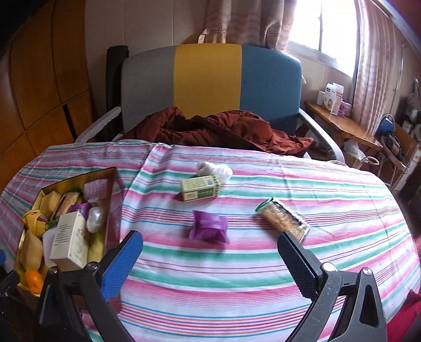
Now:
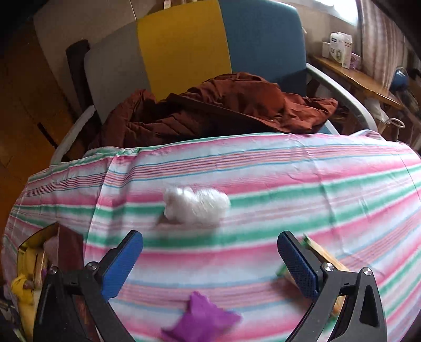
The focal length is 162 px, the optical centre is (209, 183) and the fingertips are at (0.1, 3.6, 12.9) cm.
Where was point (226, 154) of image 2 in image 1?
[231, 156]
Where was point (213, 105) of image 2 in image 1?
[225, 129]
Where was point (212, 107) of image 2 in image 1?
[224, 131]
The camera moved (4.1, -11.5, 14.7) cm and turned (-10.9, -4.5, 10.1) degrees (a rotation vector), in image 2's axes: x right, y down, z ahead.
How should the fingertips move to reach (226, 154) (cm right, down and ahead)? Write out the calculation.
Same point in image 1: (231, 156)
Lens distortion: small
Without the rotation = (231, 156) rotated by (10.9, 4.5, -10.1) degrees = (237, 117)
Shift in y = 117 - 154 = -37 px
Pixels from centre = 117 - 183 = -66 px
Depth = (focal length * move down - pixels from centre * move ahead) / shift = (162 * (-11.5) - (-66) * 14.7) / (-37) = (-1863 - (-970.2)) / (-37) = -892.8 / (-37) = 24.1 cm
Right of the camera: about 2.6 cm
Down from the camera: about -4.5 cm
From the fingertips = (right, down, depth) - fingertips = (2.6, -4.5, 24.1) - (0.1, 3.6, 12.9) = (2.5, -8.1, 11.2) cm
Would the fingertips close on that exact spot? no
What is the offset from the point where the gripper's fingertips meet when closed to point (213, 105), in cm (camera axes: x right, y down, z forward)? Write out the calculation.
Same point in image 1: (225, 129)
Lens distortion: too large to triangulate
Estimated depth: about 30.8 cm
Right of the camera: about 0.9 cm
Down from the camera: about -16.3 cm
From the fingertips = (right, down, depth) - fingertips = (0.9, -16.3, 30.8) - (0.1, 3.6, 12.9) = (0.8, -19.9, 17.9) cm
Would the fingertips close on that exact spot? no
